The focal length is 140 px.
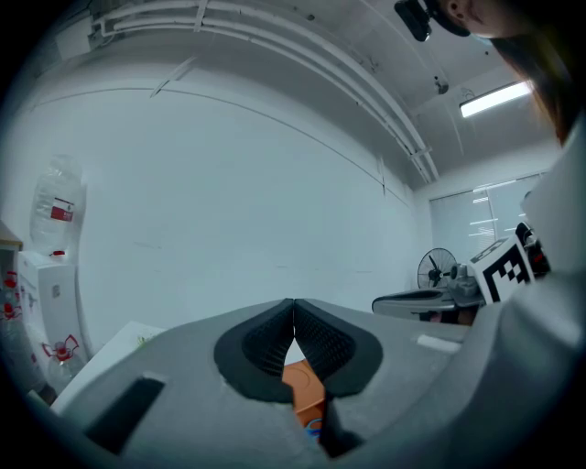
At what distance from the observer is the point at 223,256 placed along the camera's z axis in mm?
674

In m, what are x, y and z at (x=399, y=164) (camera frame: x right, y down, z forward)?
(2.101, -1.348, 2.190)

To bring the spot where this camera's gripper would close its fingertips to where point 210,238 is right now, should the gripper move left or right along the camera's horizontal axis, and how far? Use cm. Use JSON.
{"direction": "left", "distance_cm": 44.2}

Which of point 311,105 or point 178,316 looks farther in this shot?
point 311,105

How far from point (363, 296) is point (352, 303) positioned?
16.8 centimetres

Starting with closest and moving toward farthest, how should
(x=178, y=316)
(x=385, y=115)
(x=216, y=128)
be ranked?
1. (x=178, y=316)
2. (x=216, y=128)
3. (x=385, y=115)

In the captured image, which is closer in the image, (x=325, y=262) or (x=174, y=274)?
(x=174, y=274)

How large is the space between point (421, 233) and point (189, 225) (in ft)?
10.718

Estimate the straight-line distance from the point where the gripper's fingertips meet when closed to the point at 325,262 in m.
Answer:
0.909

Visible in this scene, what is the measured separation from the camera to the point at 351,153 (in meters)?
1.355

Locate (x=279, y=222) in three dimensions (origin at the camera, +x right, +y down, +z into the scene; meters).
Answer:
(-0.087, -0.062, 0.849)

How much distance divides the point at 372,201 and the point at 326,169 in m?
0.687

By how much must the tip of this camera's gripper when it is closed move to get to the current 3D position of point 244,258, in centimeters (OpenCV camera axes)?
(-27.4, 9.2, 61.3)

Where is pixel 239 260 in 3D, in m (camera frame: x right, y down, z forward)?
(-0.292, 0.153, 0.707)

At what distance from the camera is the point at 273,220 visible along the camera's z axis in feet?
2.725

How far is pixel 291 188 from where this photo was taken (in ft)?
3.033

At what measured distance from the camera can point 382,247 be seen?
1.390 m

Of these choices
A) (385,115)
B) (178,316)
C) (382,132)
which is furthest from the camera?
(382,132)

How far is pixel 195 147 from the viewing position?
2.128ft

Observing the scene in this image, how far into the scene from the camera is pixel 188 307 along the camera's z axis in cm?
54.9

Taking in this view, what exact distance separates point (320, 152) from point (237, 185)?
2.643ft

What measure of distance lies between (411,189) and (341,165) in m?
2.268

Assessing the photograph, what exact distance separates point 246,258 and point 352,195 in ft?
3.528

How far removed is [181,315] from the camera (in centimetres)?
52.4

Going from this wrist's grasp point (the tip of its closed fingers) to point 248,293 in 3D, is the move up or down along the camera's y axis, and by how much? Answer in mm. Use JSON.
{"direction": "down", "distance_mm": 284}

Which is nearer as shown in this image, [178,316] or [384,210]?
[178,316]

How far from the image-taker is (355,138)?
1496 millimetres
